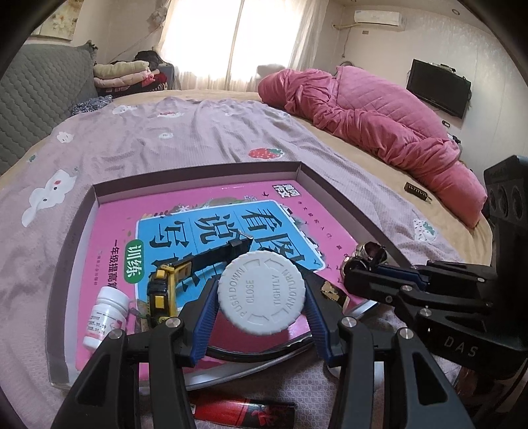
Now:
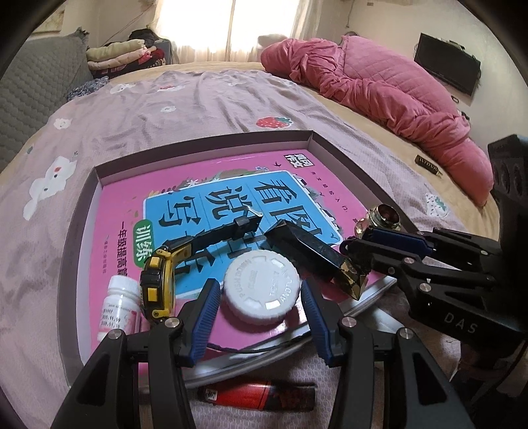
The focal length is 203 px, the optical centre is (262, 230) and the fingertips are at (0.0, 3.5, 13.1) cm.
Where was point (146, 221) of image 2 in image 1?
[138, 241]
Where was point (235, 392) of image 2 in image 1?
[213, 407]
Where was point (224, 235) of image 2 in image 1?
[219, 256]
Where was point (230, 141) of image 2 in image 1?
[222, 170]
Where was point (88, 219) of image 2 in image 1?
[84, 234]
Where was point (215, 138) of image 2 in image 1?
[208, 167]
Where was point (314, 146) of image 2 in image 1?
[302, 177]
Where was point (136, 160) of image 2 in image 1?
[132, 183]
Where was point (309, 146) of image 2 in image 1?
[297, 176]
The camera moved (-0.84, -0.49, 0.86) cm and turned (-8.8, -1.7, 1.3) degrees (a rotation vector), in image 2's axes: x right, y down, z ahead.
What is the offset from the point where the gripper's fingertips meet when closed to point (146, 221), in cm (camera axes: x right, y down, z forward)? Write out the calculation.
Match in image 1: (138, 241)
Lens distortion: too large to triangulate
Depth by eye ≈ 16.5 cm
Right of the camera ≈ -10.6 cm
Down from the camera ≈ -0.8 cm
From the fingertips = (right, down, depth) - fingertips = (-10.6, -0.8, 16.5) - (0.0, 3.5, 13.1) = (-10.6, -4.3, 3.4) cm
Is that point where the fingertips would close? no
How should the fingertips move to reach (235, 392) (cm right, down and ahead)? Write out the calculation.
Match in image 1: (213, 407)
Lens distortion: too large to triangulate
Depth by eye ≈ 9.9 cm
Right of the camera ≈ -1.7 cm
Down from the camera ≈ 10.4 cm
From the fingertips = (right, down, depth) - fingertips = (-1.7, 10.4, 9.9) - (0.0, 3.5, 13.1) = (-1.7, 6.9, -3.2) cm
Is that point where the fingertips would close? no
